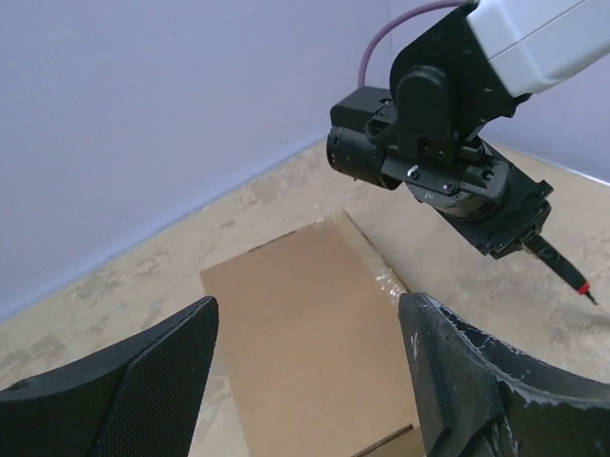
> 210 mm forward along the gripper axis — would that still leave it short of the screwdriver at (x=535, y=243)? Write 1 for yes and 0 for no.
0
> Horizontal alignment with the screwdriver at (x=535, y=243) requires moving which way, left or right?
right
